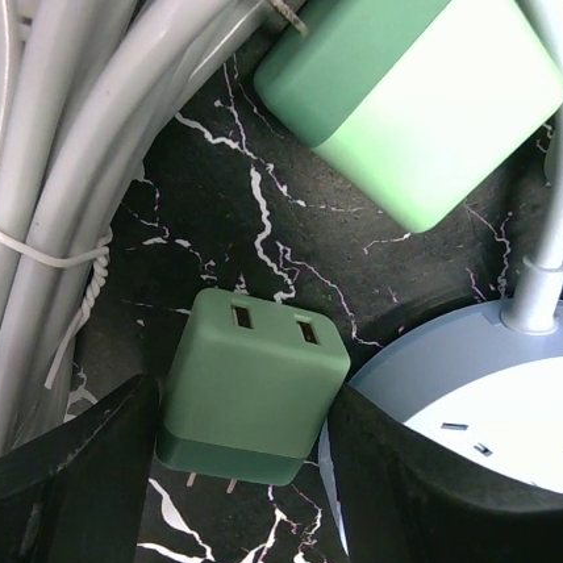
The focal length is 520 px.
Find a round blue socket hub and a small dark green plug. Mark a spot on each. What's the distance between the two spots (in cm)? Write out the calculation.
Round blue socket hub: pixel (520, 393), depth ≈ 12.9 cm
Small dark green plug: pixel (254, 382), depth ≈ 12.2 cm
Offset in the image plane ≈ 6.7 cm
Depth offset = 12.9 - 12.2 = 0.7 cm
Straight-line distance = √(offset in the image plane² + depth offset²) = √(6.7² + 0.7²) = 6.7 cm
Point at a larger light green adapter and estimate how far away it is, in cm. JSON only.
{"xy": [415, 94], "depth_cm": 9.0}
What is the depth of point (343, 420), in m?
0.117
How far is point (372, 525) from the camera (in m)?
0.089
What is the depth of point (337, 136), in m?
0.093
